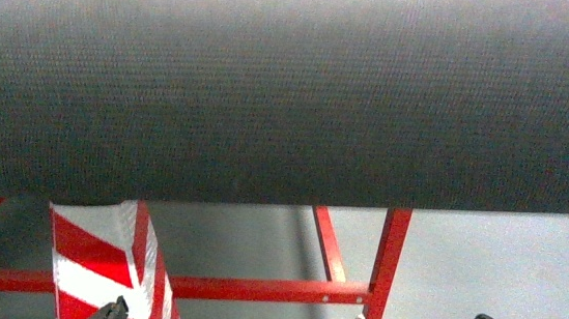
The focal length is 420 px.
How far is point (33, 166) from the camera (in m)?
0.155
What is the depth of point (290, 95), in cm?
14.5
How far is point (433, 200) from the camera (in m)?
0.169
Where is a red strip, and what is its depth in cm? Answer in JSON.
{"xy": [82, 248], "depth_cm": 58.5}
